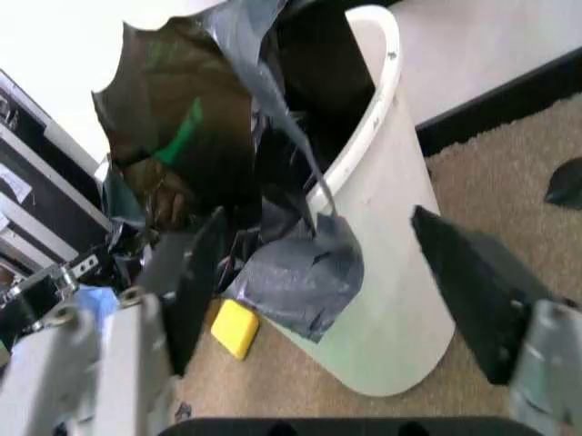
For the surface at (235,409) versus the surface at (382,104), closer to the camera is the surface at (382,104).
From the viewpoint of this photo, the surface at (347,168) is 18.6 centimetres away.
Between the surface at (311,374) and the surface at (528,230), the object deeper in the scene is the surface at (311,374).
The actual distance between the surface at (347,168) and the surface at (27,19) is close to 73.8 centimetres.
